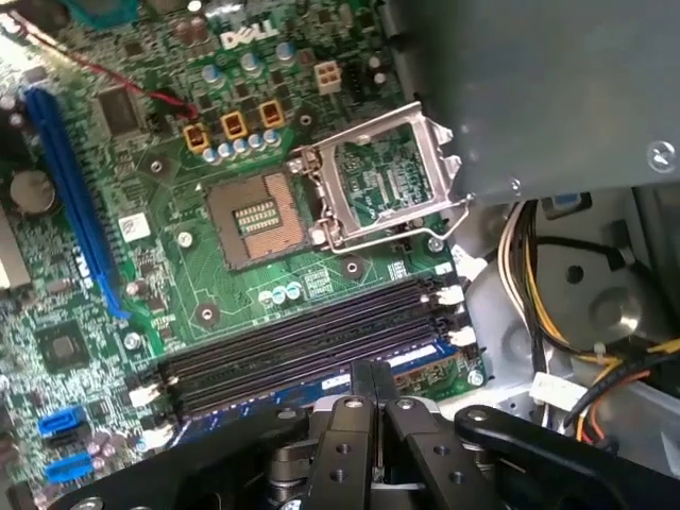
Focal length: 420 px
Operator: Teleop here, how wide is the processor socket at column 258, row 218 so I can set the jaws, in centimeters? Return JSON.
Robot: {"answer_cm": 3.9}
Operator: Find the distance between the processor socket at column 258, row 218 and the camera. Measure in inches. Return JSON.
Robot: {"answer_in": 8.0}
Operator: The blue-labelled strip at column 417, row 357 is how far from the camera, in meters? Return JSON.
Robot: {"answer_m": 0.186}
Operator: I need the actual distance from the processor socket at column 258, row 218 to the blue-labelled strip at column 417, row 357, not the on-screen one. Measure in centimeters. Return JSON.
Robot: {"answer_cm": 9.8}
